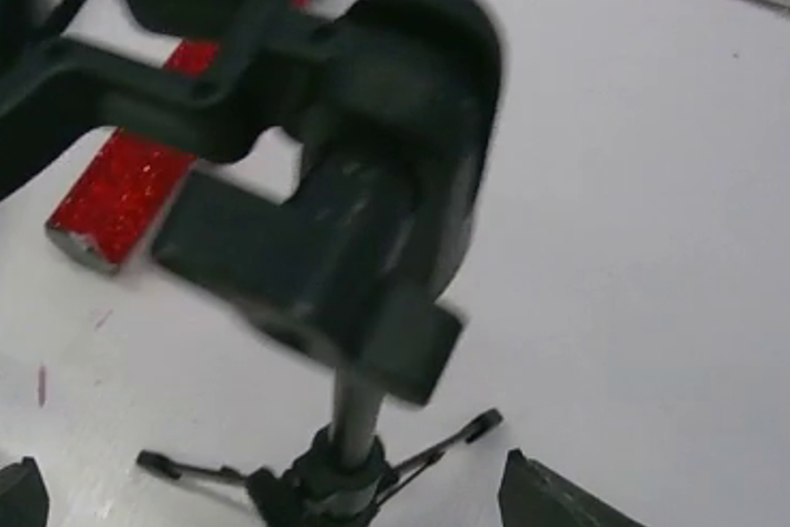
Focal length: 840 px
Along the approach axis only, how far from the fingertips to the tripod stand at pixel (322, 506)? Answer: 1.5 in
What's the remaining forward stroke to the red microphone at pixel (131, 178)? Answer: 9.5 in
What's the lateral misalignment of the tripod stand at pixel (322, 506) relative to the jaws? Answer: Right: 0.4 in
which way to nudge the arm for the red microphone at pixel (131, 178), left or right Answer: Left
